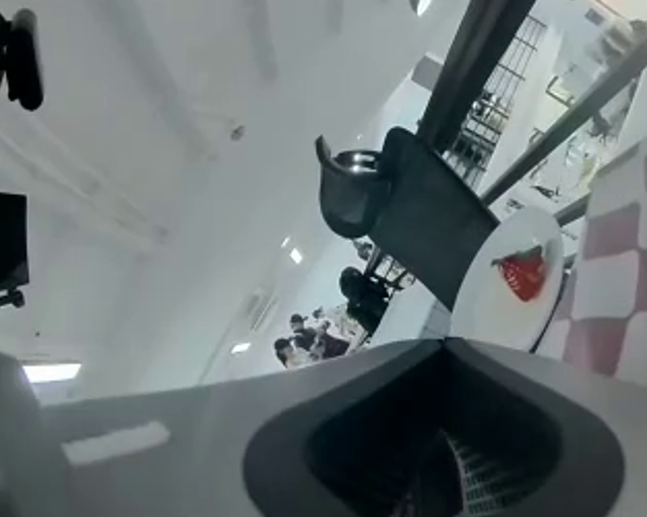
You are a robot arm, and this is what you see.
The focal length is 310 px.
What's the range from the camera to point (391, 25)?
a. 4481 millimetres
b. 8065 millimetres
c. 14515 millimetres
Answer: a
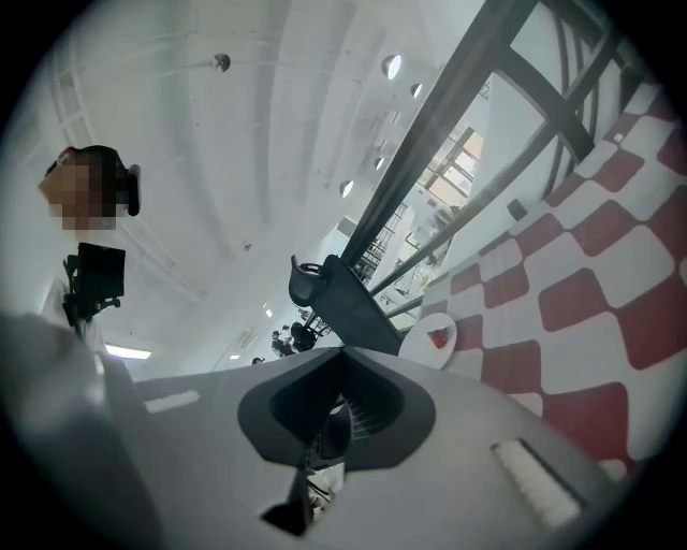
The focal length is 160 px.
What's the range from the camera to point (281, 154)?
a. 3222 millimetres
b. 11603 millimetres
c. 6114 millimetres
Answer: a
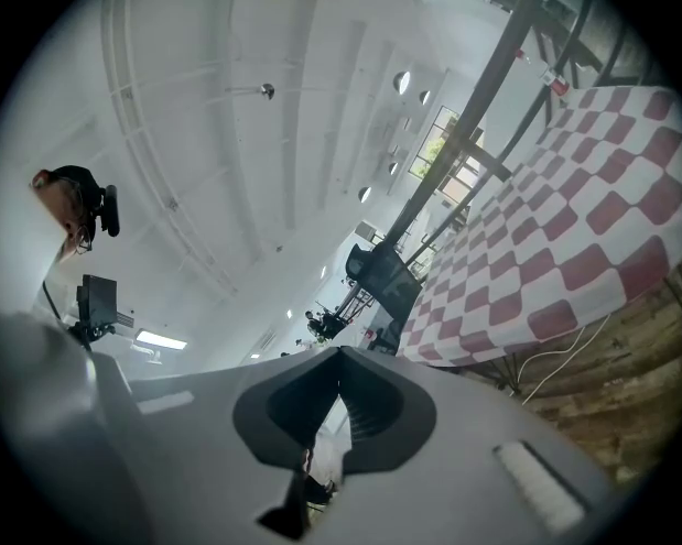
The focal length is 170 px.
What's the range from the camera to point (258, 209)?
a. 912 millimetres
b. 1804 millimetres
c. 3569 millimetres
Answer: c
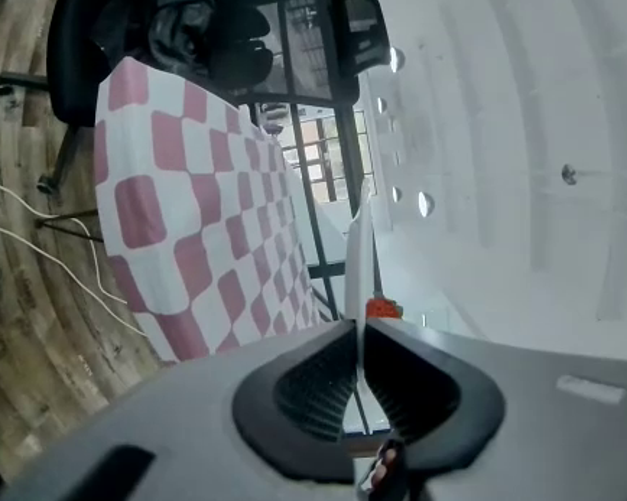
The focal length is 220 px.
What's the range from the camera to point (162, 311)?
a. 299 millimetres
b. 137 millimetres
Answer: a
